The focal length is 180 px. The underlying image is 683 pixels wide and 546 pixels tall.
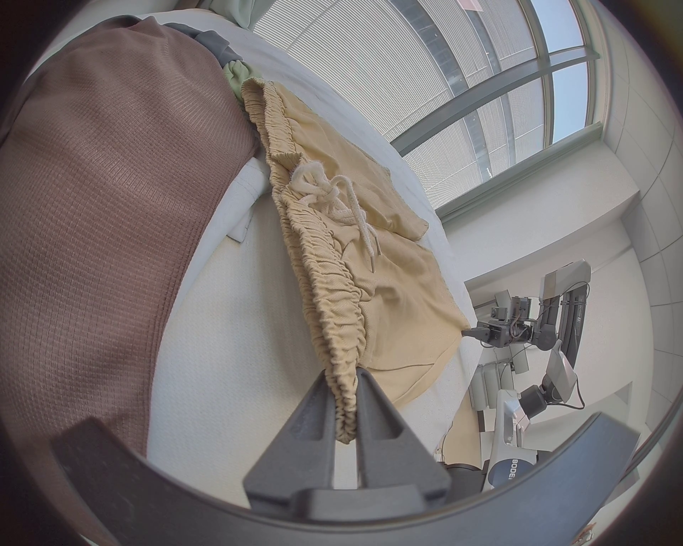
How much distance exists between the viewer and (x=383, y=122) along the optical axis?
42.97 inches

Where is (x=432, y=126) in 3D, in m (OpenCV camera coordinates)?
(0.681, -1.100, 1.056)

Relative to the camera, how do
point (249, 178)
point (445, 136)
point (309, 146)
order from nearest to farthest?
1. point (249, 178)
2. point (309, 146)
3. point (445, 136)

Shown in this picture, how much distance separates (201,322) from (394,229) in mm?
305

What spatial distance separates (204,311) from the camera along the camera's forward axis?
88mm

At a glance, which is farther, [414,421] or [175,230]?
[414,421]

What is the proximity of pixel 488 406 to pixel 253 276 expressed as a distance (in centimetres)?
298.7

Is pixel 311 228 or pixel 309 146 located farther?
pixel 309 146

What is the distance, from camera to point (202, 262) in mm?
91

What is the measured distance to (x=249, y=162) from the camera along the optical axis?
0.444 ft

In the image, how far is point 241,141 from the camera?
12.7 centimetres

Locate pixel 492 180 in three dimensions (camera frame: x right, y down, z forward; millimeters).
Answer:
(1547, -950, 1417)

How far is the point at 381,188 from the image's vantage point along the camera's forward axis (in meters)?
0.361

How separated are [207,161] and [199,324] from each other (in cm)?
9.9

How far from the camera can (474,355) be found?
0.594 metres

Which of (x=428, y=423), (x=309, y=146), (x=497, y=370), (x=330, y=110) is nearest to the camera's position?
(x=309, y=146)

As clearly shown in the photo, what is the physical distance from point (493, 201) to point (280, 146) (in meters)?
2.313

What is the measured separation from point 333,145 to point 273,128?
0.132 metres

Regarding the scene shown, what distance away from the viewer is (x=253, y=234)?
0.435 feet

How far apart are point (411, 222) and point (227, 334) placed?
42.2cm

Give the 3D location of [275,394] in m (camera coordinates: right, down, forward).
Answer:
(-0.041, 0.075, 0.096)

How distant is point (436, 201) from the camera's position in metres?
1.792

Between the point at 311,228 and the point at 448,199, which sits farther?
the point at 448,199
